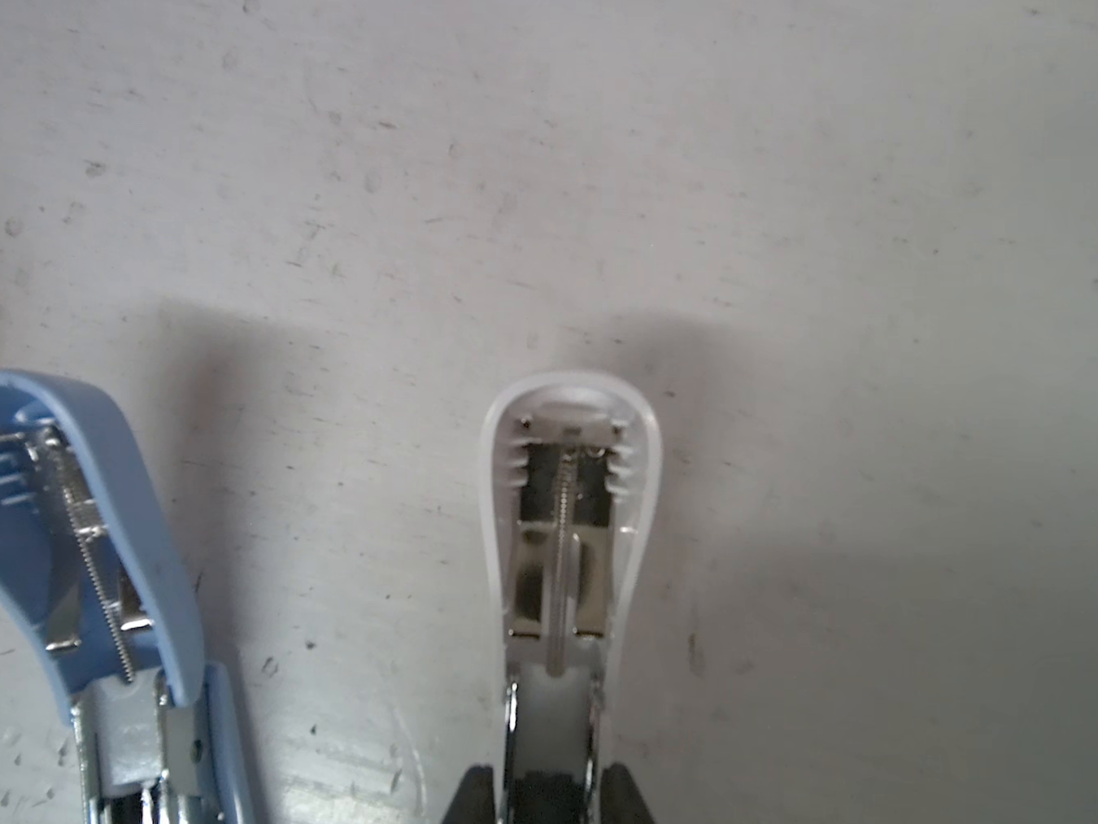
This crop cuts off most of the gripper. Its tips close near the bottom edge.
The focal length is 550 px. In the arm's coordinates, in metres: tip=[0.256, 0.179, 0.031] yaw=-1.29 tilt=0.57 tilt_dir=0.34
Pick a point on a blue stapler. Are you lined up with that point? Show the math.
Blue stapler: pixel (21, 455)
Where the gripper would land: (541, 787)
Gap right in the image: about -0.090 m
Gap up in the image: about 0.054 m
Image right, in the arm's axes = (cos(yaw), sin(yaw)) = (cos(-1.29), sin(-1.29)) = (0.277, -0.961)
Image up, in the arm's axes = (-sin(yaw), cos(yaw)) = (0.961, 0.277)
Move = gap right * image right + gap up * image up = -0.090 * (0.277, -0.961) + 0.054 * (0.961, 0.277) = (0.027, 0.101) m
Goal = tip + move = (0.256, 0.179) + (0.027, 0.101) = (0.283, 0.280) m
Length of the move = sqrt(0.027^2 + 0.101^2) = 0.105 m
Lined up (within 0.02 m)? 0.105 >= 0.02, so no
